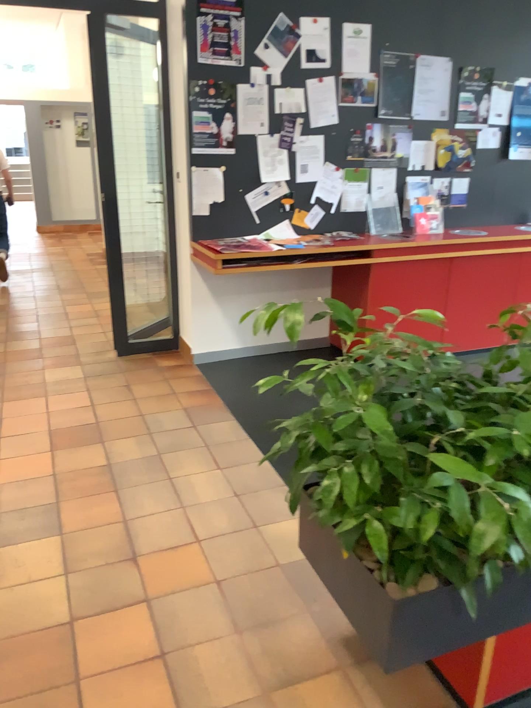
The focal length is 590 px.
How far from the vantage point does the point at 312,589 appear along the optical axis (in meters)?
2.07

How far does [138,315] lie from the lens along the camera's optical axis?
4.82 metres

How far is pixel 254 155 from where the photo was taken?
393cm

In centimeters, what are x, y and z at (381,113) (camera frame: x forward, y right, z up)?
(418, 83, 165)

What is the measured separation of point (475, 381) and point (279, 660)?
3.44ft

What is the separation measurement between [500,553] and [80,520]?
185cm

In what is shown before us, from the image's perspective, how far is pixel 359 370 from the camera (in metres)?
1.64

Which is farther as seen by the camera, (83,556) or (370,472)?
(83,556)

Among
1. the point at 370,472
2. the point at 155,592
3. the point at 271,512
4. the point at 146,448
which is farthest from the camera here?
the point at 146,448

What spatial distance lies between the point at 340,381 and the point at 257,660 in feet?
3.05

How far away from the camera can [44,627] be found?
6.30 ft

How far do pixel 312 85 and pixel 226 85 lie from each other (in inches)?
23.7

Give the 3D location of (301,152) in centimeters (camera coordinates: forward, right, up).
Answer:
(403, 25, 133)

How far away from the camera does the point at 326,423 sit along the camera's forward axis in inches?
63.7

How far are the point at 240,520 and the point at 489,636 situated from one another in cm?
119

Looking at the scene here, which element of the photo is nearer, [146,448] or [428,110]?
[146,448]

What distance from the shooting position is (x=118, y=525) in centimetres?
243

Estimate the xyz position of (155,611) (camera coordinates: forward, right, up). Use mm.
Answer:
(1984, -369, -893)

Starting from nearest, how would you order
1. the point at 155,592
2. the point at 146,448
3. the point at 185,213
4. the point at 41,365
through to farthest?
the point at 155,592
the point at 146,448
the point at 185,213
the point at 41,365

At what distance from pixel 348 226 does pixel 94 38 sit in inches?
81.9

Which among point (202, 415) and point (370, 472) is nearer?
point (370, 472)

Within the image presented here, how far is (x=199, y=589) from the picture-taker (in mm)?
2090

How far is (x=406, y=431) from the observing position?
1.52 metres
